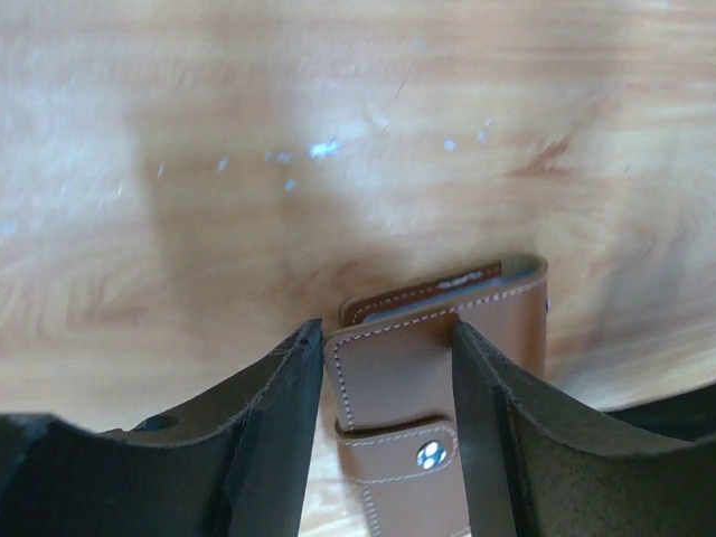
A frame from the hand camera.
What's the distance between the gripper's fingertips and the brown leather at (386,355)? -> 0.8 cm.
